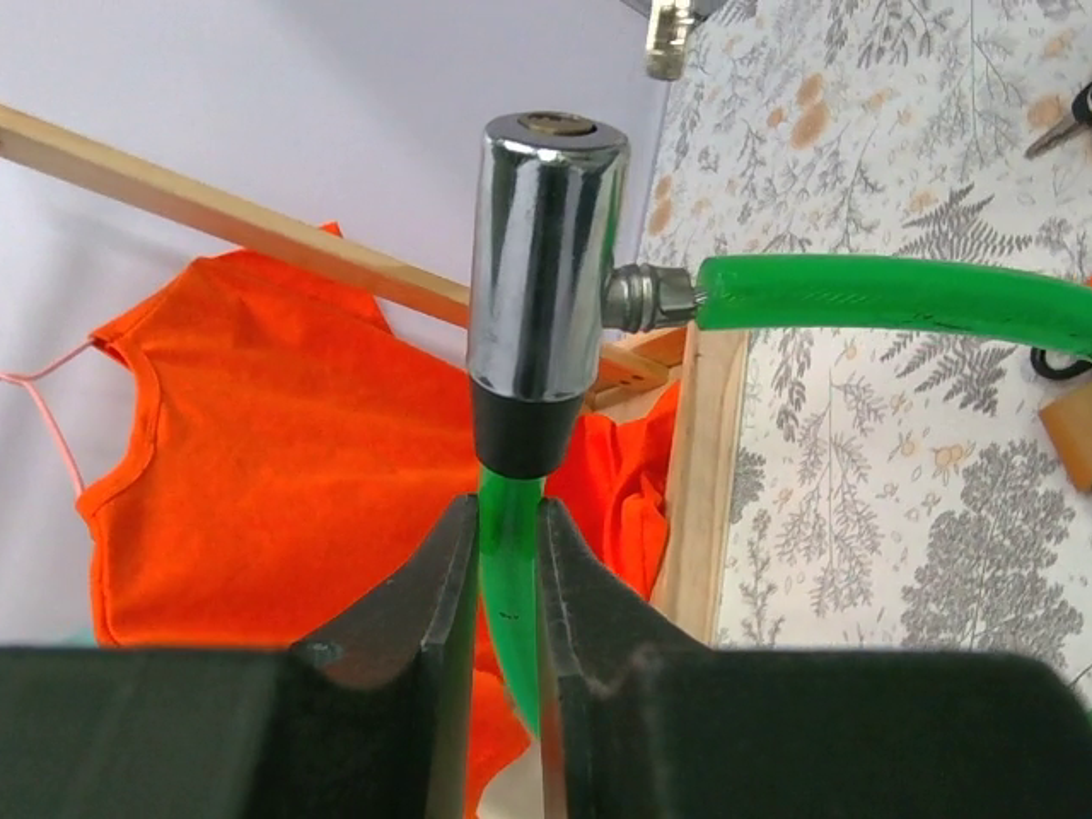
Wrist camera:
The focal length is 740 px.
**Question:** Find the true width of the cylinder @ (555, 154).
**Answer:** ~0.019 metres.

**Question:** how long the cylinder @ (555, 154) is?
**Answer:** ~0.057 metres.

